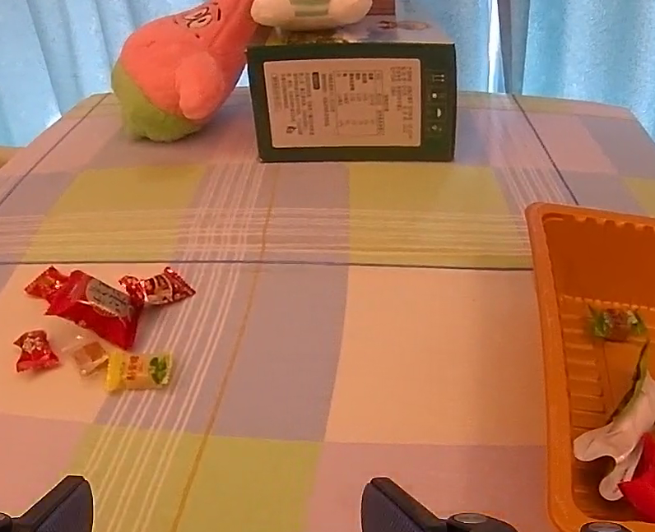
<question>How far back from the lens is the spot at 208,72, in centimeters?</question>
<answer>64.5 cm</answer>
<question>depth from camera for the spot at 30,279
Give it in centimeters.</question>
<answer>49.6 cm</answer>
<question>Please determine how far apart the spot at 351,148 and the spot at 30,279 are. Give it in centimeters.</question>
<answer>34.0 cm</answer>
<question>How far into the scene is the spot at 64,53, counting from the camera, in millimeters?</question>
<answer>1132 mm</answer>
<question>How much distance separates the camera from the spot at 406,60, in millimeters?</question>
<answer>578 mm</answer>
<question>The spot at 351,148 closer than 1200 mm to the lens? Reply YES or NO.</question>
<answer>YES</answer>
